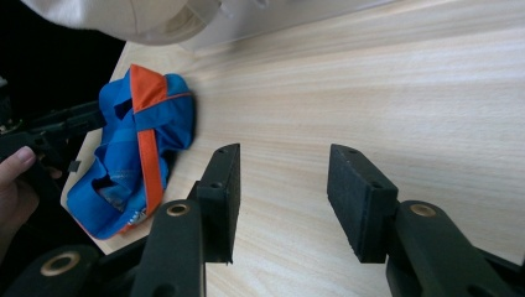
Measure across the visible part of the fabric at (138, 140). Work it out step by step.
True size ≈ 16.9 cm
Edge pixels: (108, 237), (159, 74)
Size in the image = √((159 - 108)² + (237 - 74)²) = 171 px
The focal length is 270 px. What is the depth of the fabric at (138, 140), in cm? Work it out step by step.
Depth = focal length · true size / size in the image = 270 · 16.9 / 171 = 26.7 cm
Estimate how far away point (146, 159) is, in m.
0.249
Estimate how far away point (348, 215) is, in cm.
8.4
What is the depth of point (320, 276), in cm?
14.1
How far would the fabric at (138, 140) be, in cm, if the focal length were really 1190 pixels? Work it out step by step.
Depth = focal length · true size / size in the image = 1190 · 16.9 / 171 = 117.6 cm
